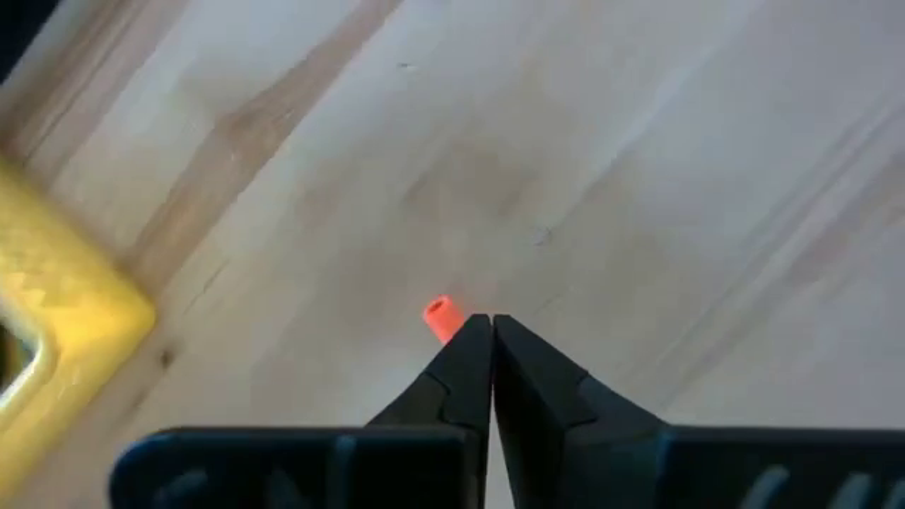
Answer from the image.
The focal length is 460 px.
Would cropping away the left half of this picture keep the part of the yellow bin at x=58, y=332 in view?
[A] yes
[B] no
Answer: B
Which way should a virtual pan shift the view, left or right, so that the yellow bin at x=58, y=332 drifts toward the centre?
[A] right
[B] left
Answer: B
